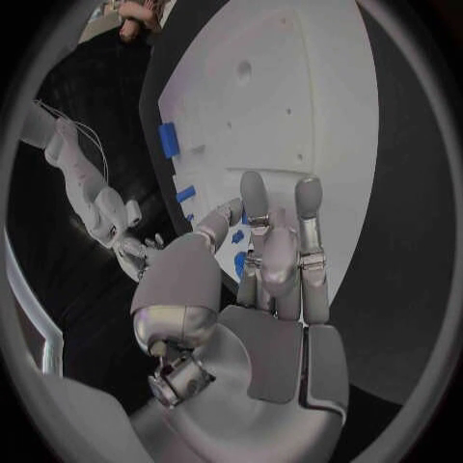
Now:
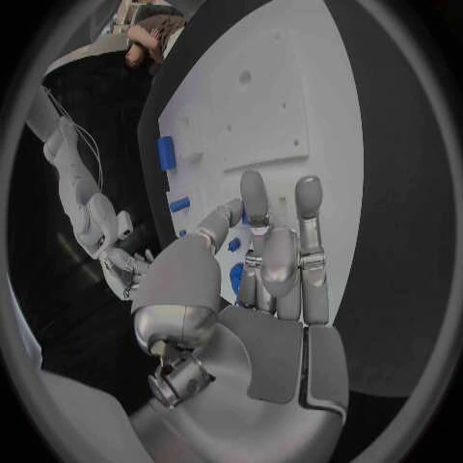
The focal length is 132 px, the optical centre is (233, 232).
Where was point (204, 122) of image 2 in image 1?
[204, 113]
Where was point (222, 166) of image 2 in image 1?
[224, 163]
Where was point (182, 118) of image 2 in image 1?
[181, 108]
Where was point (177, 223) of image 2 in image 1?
[185, 208]
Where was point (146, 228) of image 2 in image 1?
[156, 199]
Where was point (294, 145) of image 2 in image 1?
[298, 156]
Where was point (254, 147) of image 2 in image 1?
[255, 150]
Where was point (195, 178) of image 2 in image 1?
[199, 169]
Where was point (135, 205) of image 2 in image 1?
[144, 180]
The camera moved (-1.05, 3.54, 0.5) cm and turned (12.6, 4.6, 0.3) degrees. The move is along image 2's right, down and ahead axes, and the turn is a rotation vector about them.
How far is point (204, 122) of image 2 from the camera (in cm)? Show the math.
Match in image 1: (204, 113)
Lens distortion: too large to triangulate
Depth by eye ~ 16.4 cm
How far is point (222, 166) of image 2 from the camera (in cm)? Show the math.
Match in image 1: (224, 163)
Lens distortion: too large to triangulate
Depth by eye ~ 16.5 cm
